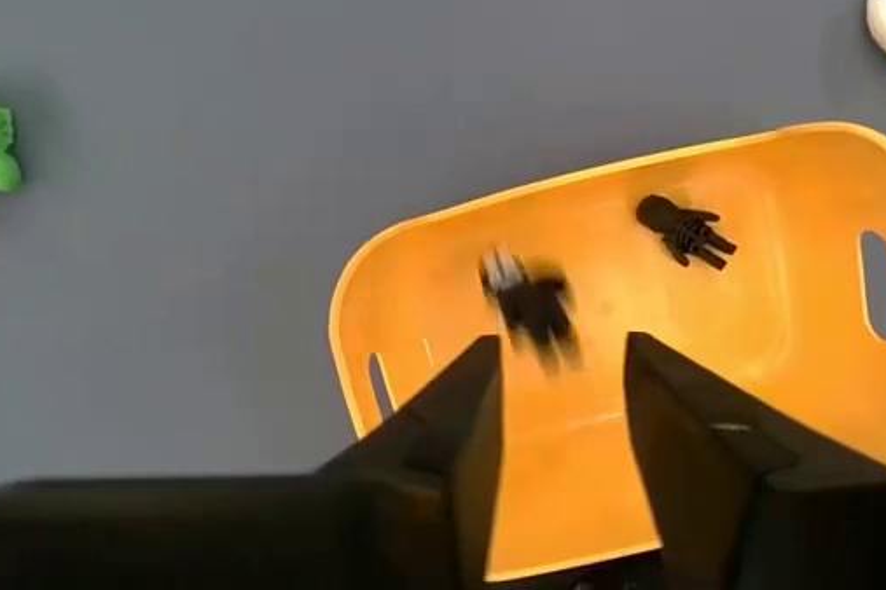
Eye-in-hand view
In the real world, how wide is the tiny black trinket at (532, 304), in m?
Roughly 0.026 m
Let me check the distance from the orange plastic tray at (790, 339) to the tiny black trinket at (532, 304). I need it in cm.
Roughly 9.1 cm
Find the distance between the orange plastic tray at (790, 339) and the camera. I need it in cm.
Roughly 19.8 cm
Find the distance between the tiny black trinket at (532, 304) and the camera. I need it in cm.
Roughly 19.3 cm
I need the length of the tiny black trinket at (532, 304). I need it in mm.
Roughly 46 mm
